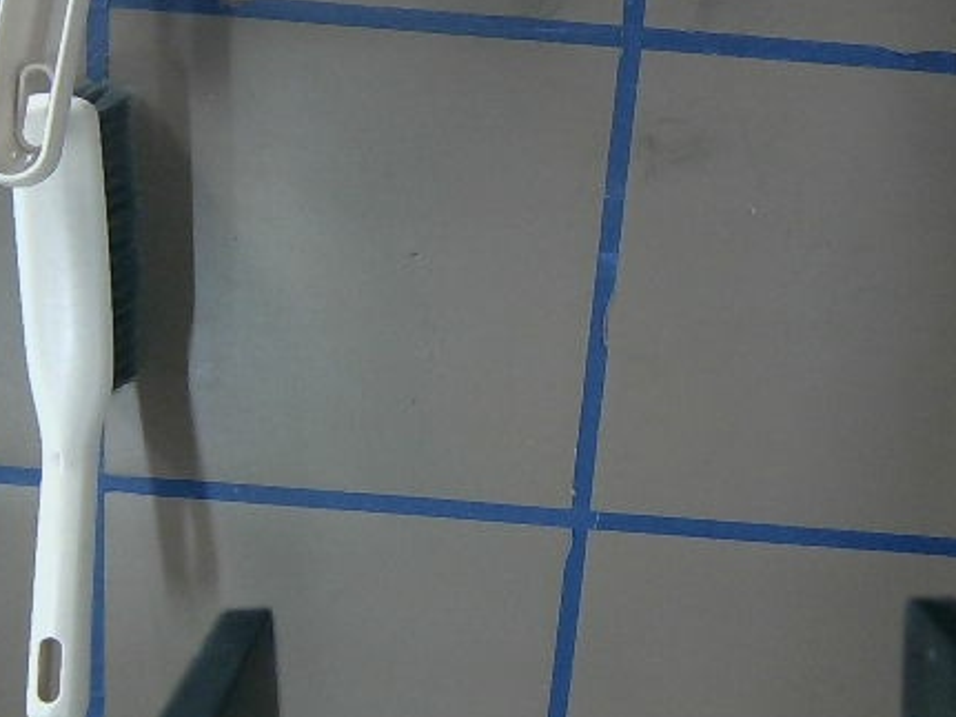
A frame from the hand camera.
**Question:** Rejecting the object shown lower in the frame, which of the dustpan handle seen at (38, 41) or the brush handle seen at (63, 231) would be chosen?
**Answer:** the dustpan handle

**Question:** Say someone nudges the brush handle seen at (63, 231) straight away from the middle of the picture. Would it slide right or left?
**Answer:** left

